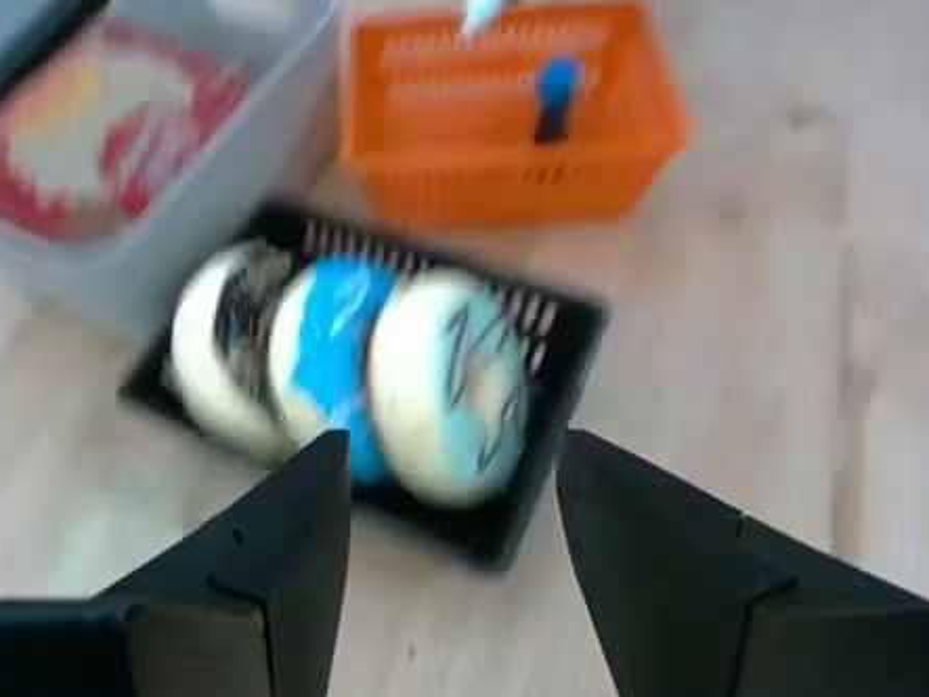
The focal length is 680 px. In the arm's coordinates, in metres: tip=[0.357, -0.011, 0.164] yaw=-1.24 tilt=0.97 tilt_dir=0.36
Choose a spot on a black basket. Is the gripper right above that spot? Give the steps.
Black basket: at (550, 374)
Spot straight below the gripper: (441, 654)
Offset right in the picture ≈ 0.048 m
Offset up in the picture ≈ 0.096 m
Picture right, in the arm's axes = (cos(yaw), sin(yaw)) = (cos(-1.24), sin(-1.24)) = (0.325, -0.946)
Picture up, in the arm's axes = (-sin(yaw), cos(yaw)) = (0.946, 0.325)
Move = offset right * picture right + offset up * picture up = 0.048 * (0.325, -0.946) + 0.096 * (0.946, 0.325) = (0.106, -0.014) m
Target = tip + move = (0.357, -0.011) + (0.106, -0.014) = (0.463, -0.025) m
Length of the move = sqrt(0.106^2 + (-0.014)^2) = 0.107 m
Lined up (within 0.02 m)? 0.107 >= 0.02, so no
